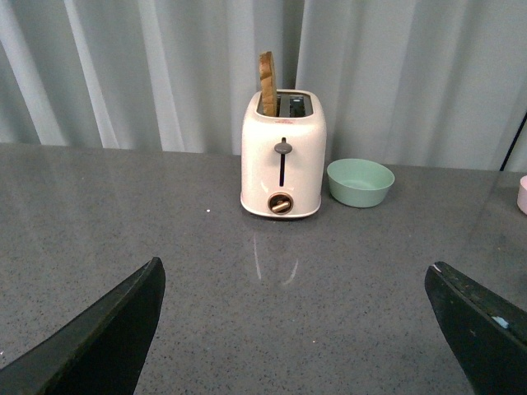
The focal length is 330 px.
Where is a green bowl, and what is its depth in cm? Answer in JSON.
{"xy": [356, 189], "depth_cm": 55.6}
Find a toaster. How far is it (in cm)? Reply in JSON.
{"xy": [284, 144], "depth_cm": 44.9}
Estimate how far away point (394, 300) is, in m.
0.404
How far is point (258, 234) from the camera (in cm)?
51.8
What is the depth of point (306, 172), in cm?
48.4
